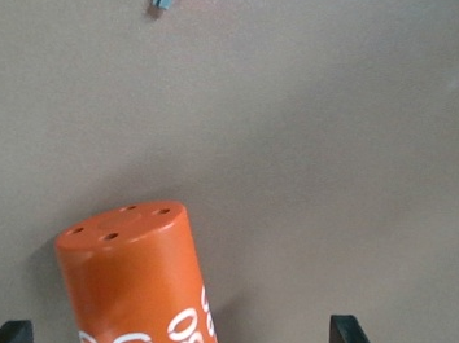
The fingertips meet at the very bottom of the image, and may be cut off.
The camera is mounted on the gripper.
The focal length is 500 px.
**sideways + vertical offset from gripper axis to the orange cylinder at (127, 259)
[a] left: 16 mm, up: 27 mm
[b] left: 16 mm, down: 27 mm**
[a] left: 16 mm, up: 27 mm

**Estimate the distance from the camera to the orange cylinder.
[a] 150 mm
[b] 95 mm**
[a] 150 mm

